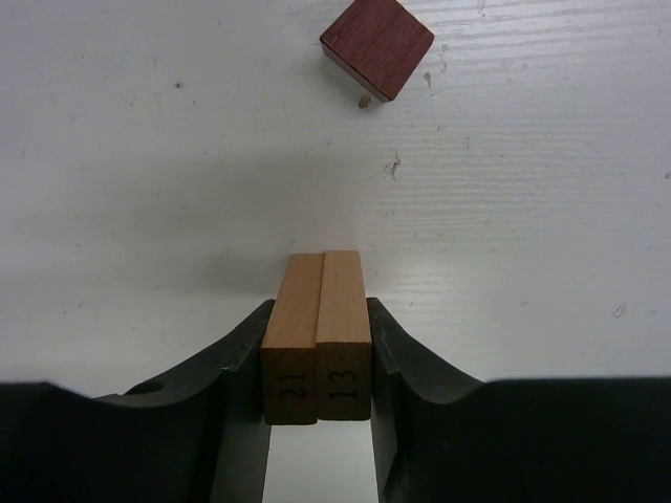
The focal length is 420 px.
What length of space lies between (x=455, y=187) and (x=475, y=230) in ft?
0.067

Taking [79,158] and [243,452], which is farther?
[79,158]

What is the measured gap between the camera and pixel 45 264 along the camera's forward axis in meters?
0.179

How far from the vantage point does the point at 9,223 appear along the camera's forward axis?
0.569 feet

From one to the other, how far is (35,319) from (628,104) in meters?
0.265

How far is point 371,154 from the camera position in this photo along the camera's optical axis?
0.162 metres

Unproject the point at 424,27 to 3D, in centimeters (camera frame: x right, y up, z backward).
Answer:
(3.1, 8.0, -14.5)

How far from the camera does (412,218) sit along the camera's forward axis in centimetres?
17.0

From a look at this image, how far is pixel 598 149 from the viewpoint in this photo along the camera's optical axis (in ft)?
0.524

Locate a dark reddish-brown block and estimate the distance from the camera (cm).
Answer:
(376,33), 13.5 cm

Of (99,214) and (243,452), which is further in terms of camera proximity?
(99,214)

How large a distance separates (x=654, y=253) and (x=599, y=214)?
32 millimetres

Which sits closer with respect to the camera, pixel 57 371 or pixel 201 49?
pixel 201 49

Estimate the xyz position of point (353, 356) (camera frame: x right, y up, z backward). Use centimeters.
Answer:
(0.4, -2.6, -10.6)

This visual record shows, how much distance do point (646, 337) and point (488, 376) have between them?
7.3 centimetres

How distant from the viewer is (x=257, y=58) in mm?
152

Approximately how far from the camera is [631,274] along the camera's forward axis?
17.7cm

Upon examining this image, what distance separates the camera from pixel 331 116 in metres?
0.158
